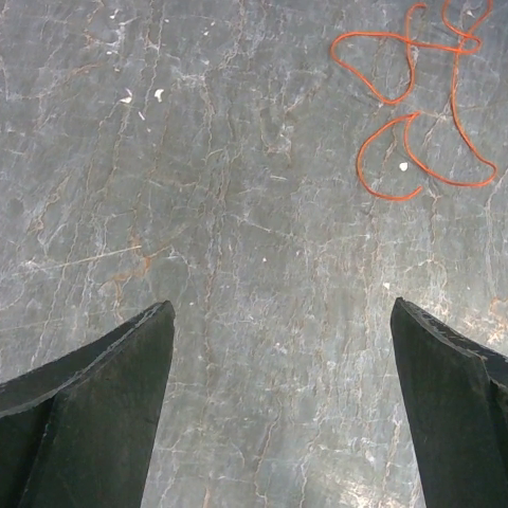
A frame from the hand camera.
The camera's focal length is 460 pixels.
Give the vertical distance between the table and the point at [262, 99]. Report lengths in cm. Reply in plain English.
Relative to the table, the height of the point at [262, 99] is 0.0 centimeters.

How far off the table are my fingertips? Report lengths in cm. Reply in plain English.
To bring its tips level with the table, the hand must descend 19.5 centimeters.

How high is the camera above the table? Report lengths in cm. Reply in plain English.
The lens's height over the table is 34.5 centimeters.

